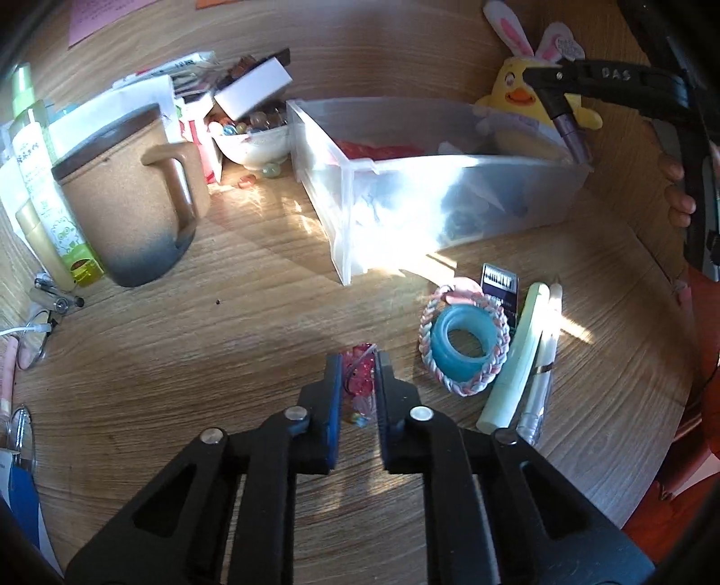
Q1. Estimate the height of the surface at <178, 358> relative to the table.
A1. It's 0mm up.

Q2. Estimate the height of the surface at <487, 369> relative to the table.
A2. It's 20mm up.

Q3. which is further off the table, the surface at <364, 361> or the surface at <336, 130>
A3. It's the surface at <336, 130>.

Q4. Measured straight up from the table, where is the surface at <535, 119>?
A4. Its height is 81mm.

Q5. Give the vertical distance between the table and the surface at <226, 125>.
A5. It's 64mm up.

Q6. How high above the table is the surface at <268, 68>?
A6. Its height is 113mm.

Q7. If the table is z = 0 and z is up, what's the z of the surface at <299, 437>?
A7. Its height is 48mm.

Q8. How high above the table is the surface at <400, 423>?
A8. Its height is 47mm.

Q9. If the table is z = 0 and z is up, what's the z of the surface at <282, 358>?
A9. It's 0mm up.

